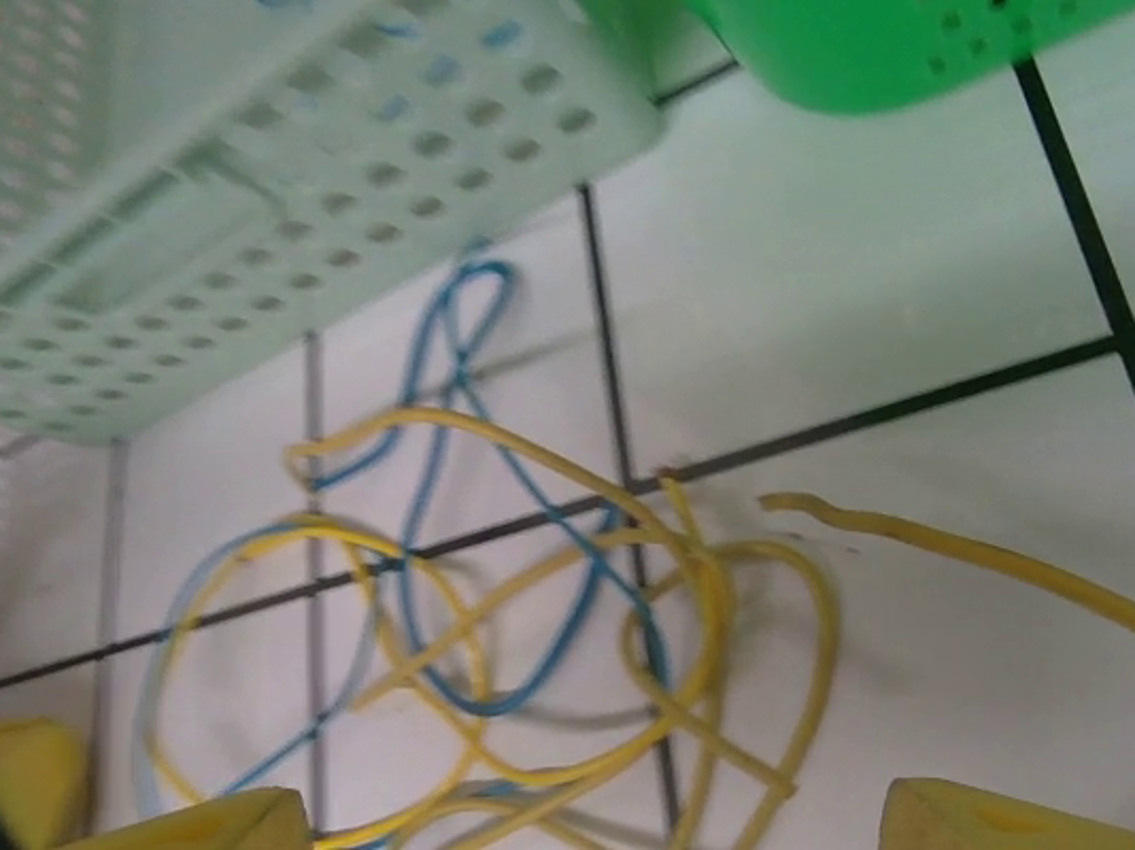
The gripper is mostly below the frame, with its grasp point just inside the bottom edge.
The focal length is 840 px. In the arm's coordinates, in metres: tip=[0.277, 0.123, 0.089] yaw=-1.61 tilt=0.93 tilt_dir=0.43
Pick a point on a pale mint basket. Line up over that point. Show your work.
Pale mint basket: pixel (147, 190)
Going straight down, the gripper lands at: (807, 816)
Error right in the picture ≈ -0.106 m
Error up in the picture ≈ 0.131 m
Picture right, in the arm's axes = (cos(yaw), sin(yaw)) = (cos(-1.61), sin(-1.61)) = (-0.039, -0.999)
Picture up, in the arm's axes = (-sin(yaw), cos(yaw)) = (0.999, -0.039)
Move = error right × picture right + error up × picture up = -0.106 × (-0.039, -0.999) + 0.131 × (0.999, -0.039) = (0.135, 0.101) m
New position = tip + move = (0.277, 0.123) + (0.135, 0.101) = (0.412, 0.224) m
Distance to move = √(0.135² + 0.101²) = 0.169 m
Lined up before moving (within 0.02 m)? 0.169 ≥ 0.02, so no
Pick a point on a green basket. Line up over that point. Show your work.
Green basket: pixel (827, 54)
Going straight down, the gripper lands at: (807, 816)
Error right in the picture ≈ 0.030 m
Error up in the picture ≈ 0.134 m
Picture right, in the arm's axes = (cos(yaw), sin(yaw)) = (cos(-1.61), sin(-1.61)) = (-0.039, -0.999)
Picture up, in the arm's axes = (-sin(yaw), cos(yaw)) = (0.999, -0.039)
Move = error right × picture right + error up × picture up = 0.030 × (-0.039, -0.999) + 0.134 × (0.999, -0.039) = (0.133, -0.035) m
New position = tip + move = (0.277, 0.123) + (0.133, -0.035) = (0.410, 0.088) m
Distance to move = √(0.133² + (-0.035)²) = 0.138 m
Lined up before moving (within 0.02 m)? 0.138 ≥ 0.02, so no
